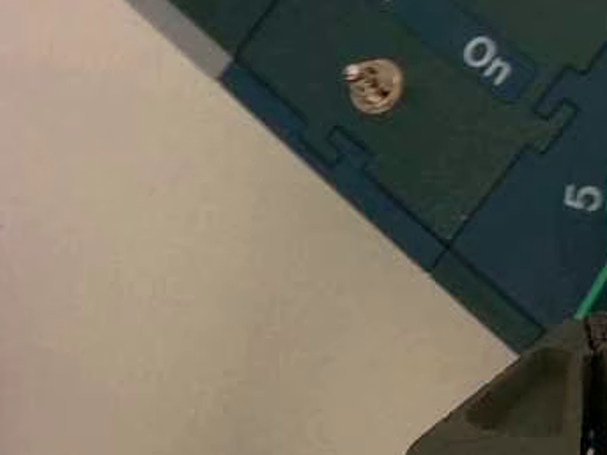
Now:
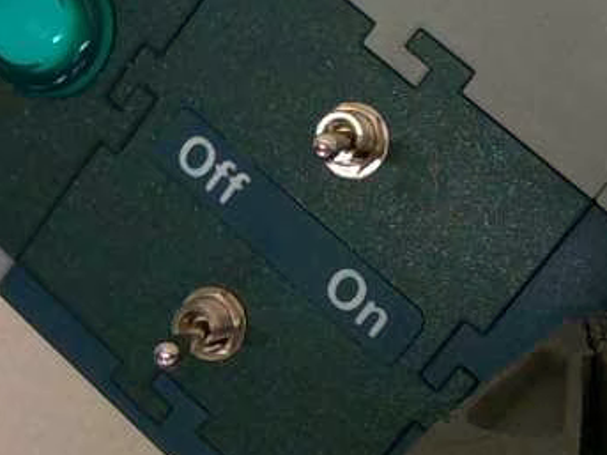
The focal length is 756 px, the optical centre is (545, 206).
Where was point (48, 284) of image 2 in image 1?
[256, 72]
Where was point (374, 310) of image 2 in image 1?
[499, 65]
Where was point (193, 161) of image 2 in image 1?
out of view
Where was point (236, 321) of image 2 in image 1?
[394, 81]
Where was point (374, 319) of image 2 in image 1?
[499, 71]
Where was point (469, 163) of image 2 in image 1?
out of view
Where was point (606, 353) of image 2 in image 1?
on the gripper
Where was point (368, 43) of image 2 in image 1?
out of view
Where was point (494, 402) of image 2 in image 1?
on the gripper
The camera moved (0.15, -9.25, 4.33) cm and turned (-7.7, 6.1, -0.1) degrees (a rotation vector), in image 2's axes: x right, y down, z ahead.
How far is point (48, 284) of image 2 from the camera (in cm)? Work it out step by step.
In image 1: (256, 72)
Lens distortion: small
Corrected for the turn = (256, 72) rotated by (7.7, -6.1, 0.1) degrees = (147, -46)
Disparity in y = -46 - 284 = -330 px
Pixels from centre = -46 - 206 = -252 px
Depth = (focal length * move down - pixels from centre * move ahead) / disparity = (756 * (-9.25) - (-252) * 4.33) / (-330) = (-6993 - (-1091.16)) / (-330) = -5901.84 / (-330) = 17.9 cm
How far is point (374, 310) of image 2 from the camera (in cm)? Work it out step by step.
In image 1: (499, 65)
Lens distortion: small
Corrected for the turn = (499, 65) rotated by (7.7, -6.1, 0.1) degrees = (414, -46)
Disparity in y = -46 - 310 = -356 px
Pixels from centre = -46 - 206 = -252 px
Depth = (focal length * move down - pixels from centre * move ahead) / disparity = (756 * (-9.25) - (-252) * 4.33) / (-356) = (-6993 - (-1091.16)) / (-356) = -5901.84 / (-356) = 16.6 cm
